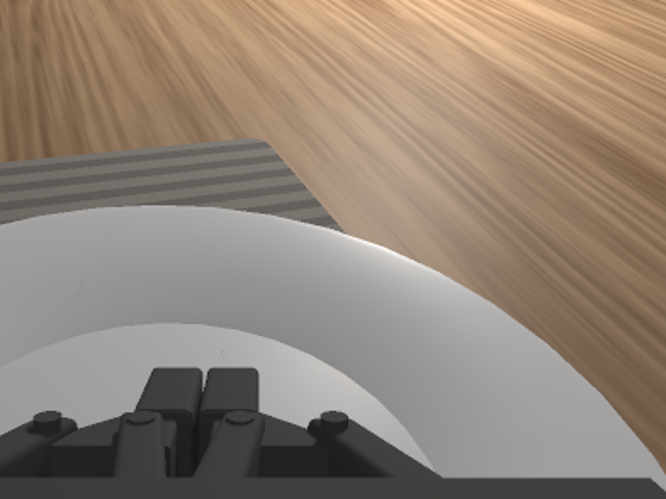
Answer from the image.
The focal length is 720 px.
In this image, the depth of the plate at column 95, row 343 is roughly 20.6 centimeters.
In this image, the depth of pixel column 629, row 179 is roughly 35.7 centimeters.
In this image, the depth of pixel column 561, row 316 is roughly 25.8 centimeters.
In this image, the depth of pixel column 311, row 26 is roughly 50.1 centimeters.
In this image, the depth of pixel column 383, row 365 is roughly 21.3 centimeters.
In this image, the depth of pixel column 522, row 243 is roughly 29.5 centimeters.
